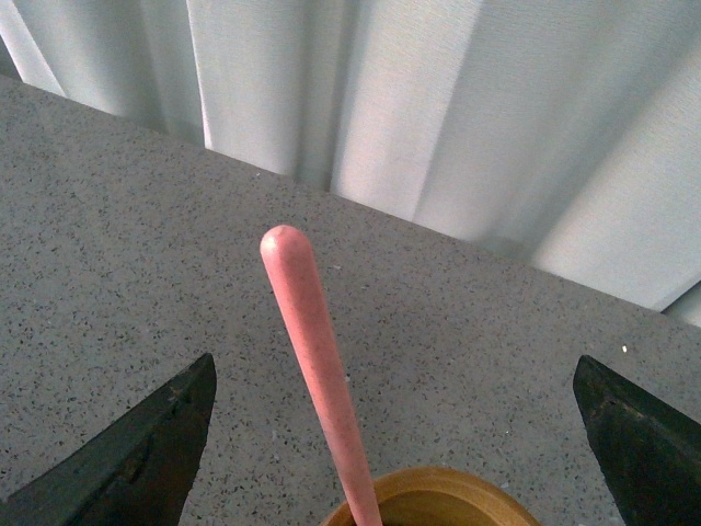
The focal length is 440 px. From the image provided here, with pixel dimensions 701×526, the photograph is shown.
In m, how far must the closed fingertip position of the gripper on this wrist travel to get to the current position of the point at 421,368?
0.197

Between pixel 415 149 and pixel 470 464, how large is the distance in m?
0.211

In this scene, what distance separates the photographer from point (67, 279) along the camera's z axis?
295mm

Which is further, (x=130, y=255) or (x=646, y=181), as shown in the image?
(x=130, y=255)

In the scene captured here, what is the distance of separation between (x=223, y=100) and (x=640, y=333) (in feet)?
1.210

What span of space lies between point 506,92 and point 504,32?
0.040 m

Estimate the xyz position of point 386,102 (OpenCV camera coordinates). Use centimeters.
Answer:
(2.4, -11.5, 30.2)

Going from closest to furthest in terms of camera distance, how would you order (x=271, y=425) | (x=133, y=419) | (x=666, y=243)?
(x=133, y=419)
(x=271, y=425)
(x=666, y=243)

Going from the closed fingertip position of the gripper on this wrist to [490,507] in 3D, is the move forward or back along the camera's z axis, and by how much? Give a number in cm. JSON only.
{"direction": "forward", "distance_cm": 2.7}

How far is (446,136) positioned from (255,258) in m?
0.161

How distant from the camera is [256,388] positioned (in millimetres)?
267

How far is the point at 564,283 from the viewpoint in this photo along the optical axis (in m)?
0.346

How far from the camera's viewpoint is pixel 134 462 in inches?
2.73

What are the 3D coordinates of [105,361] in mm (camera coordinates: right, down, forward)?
(-151, 57, 266)

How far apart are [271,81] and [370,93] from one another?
0.077 m

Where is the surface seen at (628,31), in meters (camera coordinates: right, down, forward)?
(0.158, -0.136, 0.247)

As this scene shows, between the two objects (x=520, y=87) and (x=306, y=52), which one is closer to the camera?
(x=520, y=87)

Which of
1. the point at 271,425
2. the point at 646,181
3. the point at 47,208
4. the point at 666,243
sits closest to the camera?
the point at 271,425

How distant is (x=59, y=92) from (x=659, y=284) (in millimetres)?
538

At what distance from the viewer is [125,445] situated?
2.76 inches

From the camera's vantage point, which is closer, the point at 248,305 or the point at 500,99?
the point at 500,99

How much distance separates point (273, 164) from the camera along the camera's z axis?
385mm

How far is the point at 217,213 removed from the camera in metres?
0.346

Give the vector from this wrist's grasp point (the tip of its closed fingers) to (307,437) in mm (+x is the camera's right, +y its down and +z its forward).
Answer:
(-33, 76, 152)

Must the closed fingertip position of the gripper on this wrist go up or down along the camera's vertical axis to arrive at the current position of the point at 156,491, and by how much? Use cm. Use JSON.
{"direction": "down", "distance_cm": 1.7}

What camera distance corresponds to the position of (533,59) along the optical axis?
253mm

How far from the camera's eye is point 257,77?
32.1cm
